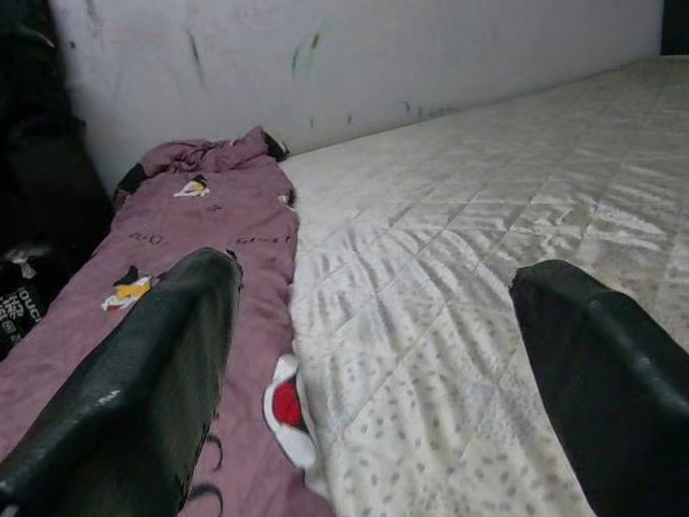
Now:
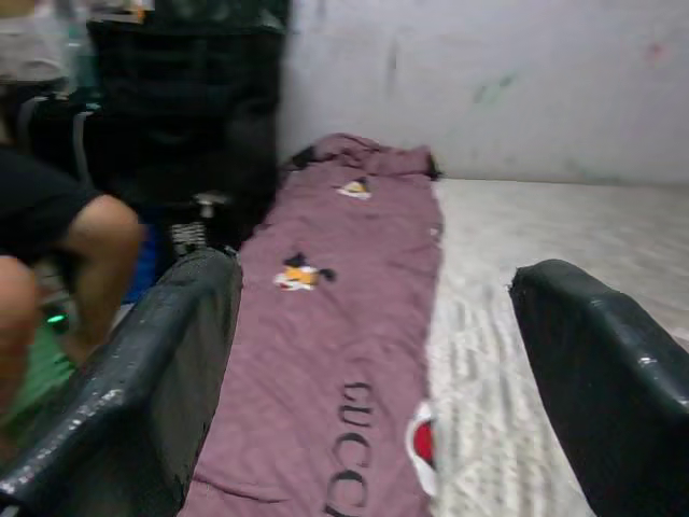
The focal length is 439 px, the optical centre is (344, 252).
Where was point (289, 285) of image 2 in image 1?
[120, 305]
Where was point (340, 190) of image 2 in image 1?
[176, 194]
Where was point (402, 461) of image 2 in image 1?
[263, 440]
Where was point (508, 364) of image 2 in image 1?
[383, 289]
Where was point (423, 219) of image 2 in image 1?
[270, 191]
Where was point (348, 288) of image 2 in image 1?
hidden
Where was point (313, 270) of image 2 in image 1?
[149, 279]
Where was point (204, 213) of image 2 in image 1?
[25, 274]
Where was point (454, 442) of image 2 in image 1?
[337, 393]
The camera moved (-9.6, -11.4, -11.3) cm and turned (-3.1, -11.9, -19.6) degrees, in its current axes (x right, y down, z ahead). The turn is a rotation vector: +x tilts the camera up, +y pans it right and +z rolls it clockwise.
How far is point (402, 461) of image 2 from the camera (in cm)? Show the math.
In image 1: (263, 440)
Lens distortion: small
Without the rotation = (263, 440) rotated by (3.1, 11.9, 19.6) degrees = (303, 387)
Parallax in x = 303 − 402 = -99 px
Pixels from centre = 303 − 344 = -41 px
Depth = (focal length × move right − pixels from centre × move ahead) ÷ parallax = (439 × (-9.6) − (-41) × (-11.3)) ÷ (-99) = (-4214.4 − 463.3) ÷ (-99) = -4677.7 ÷ (-99) = 47.2 cm
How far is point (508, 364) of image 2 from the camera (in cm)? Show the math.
In image 1: (383, 289)
Lens distortion: small
Without the rotation = (383, 289) rotated by (3.1, 11.9, 19.6) degrees = (464, 294)
Parallax in y = 294 − 364 = -70 px
Pixels from centre = 294 − 252 = 42 px
Depth = (focal length × move down − pixels from centre × move ahead) ÷ parallax = (439 × (-11.4) − 42 × (-11.3)) ÷ (-70) = (-5004.6 − (-474.6)) ÷ (-70) = -4530 ÷ (-70) = 64.7 cm
